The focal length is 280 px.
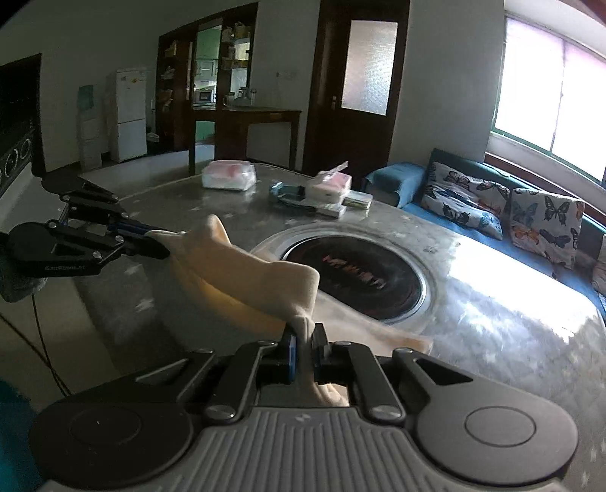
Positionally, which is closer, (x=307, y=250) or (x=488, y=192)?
(x=307, y=250)

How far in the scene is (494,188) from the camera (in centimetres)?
159.1

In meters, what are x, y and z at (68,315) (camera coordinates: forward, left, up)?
(0.290, 0.332, -0.075)

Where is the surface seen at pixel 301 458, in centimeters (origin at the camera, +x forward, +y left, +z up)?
(4.4, 0.0, -3.8)

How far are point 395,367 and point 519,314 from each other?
0.467 metres

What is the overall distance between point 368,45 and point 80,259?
9.560ft

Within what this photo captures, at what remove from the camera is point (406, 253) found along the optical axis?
1.723 ft

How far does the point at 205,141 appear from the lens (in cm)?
368.1

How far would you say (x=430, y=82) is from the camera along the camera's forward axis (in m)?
1.698

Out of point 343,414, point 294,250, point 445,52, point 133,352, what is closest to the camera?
point 343,414

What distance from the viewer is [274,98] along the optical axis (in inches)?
99.79

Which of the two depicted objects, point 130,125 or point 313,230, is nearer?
point 313,230

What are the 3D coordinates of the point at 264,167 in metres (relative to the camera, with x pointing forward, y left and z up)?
(0.914, 0.129, 0.325)

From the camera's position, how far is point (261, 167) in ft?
2.987

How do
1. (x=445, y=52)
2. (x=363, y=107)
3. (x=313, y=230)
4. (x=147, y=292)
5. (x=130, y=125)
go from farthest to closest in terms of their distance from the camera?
(x=130, y=125)
(x=363, y=107)
(x=445, y=52)
(x=313, y=230)
(x=147, y=292)

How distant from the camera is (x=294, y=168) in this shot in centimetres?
280.9

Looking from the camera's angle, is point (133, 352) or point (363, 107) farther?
point (363, 107)

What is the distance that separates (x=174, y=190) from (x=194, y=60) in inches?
163.24

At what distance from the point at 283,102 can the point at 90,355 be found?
2.845 meters

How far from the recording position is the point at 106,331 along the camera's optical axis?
28.5cm

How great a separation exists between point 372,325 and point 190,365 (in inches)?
11.87

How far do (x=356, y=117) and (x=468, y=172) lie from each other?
1.212 m

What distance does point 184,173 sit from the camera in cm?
292.5
